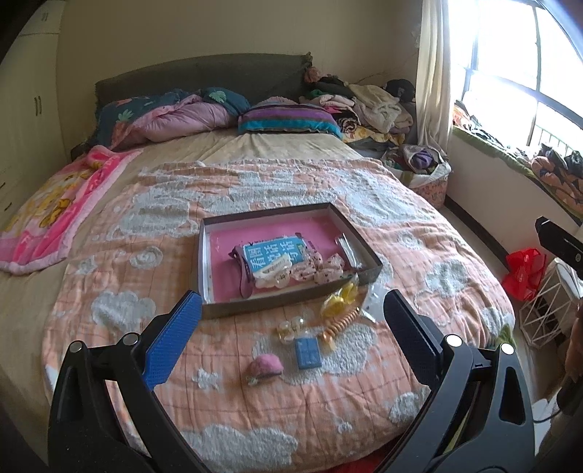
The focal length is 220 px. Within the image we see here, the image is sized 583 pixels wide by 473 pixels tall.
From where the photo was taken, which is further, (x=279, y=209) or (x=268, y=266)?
(x=279, y=209)

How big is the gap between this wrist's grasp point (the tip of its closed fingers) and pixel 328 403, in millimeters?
212

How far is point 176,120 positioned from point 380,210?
1.200m

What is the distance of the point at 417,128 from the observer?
1.569 m

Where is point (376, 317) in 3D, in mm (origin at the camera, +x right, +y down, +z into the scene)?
(136, 137, 320)

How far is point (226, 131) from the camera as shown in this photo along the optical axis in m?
1.247

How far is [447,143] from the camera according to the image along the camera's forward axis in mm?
1445

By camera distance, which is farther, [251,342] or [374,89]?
[374,89]

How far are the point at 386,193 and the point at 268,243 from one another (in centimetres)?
44.2

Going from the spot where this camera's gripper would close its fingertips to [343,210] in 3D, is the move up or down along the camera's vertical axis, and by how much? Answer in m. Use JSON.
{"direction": "up", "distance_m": 0.089}

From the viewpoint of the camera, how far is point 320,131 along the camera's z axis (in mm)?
1250

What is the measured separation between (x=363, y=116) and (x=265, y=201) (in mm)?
1480

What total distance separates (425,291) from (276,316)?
0.932 feet

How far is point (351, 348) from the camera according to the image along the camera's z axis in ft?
0.947

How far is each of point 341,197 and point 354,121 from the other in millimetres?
1270

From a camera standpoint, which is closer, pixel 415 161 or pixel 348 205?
pixel 348 205

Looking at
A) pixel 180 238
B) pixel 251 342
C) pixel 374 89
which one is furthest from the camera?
pixel 374 89

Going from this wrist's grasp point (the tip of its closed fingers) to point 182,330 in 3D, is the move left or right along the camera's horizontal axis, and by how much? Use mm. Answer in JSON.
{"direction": "left", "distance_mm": 48}

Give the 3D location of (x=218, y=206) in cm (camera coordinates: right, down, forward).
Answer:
(-18.7, -6.4, 55.3)

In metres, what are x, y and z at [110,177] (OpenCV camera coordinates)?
(-0.754, -0.228, 0.693)

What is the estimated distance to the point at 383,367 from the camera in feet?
0.854

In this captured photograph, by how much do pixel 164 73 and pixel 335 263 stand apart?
7.268 ft

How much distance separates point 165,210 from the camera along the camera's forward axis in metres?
0.522

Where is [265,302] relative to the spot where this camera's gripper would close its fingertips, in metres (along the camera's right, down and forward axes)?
(-0.037, 0.069, 0.185)

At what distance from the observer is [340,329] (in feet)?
0.993

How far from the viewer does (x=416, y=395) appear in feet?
0.739

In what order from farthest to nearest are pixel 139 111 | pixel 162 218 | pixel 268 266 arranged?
pixel 139 111 > pixel 162 218 > pixel 268 266
